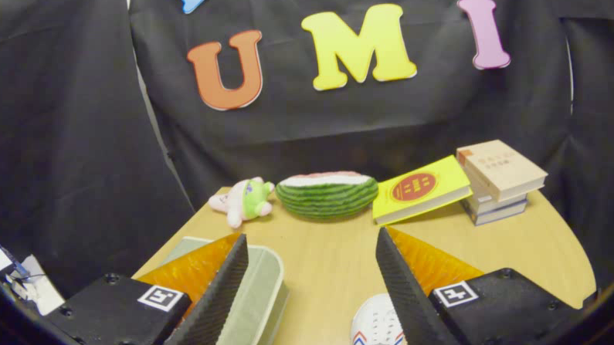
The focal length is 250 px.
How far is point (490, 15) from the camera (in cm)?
63.9
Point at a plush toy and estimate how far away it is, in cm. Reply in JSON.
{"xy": [245, 205], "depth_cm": 73.7}
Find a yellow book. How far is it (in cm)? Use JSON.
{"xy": [427, 187], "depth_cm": 62.0}
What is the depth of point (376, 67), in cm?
82.2
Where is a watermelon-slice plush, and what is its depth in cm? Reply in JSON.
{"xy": [327, 195], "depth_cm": 66.0}
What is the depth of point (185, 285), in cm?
8.2
